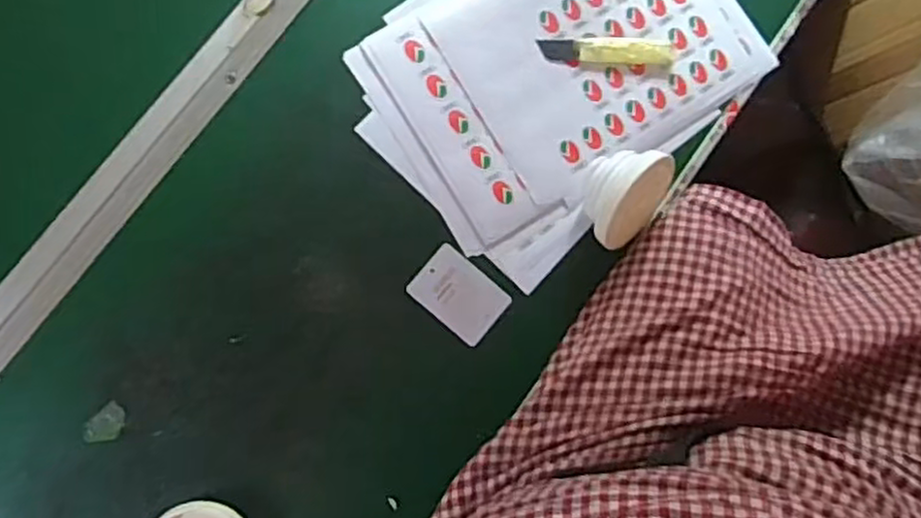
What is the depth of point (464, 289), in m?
0.555
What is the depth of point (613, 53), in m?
0.577
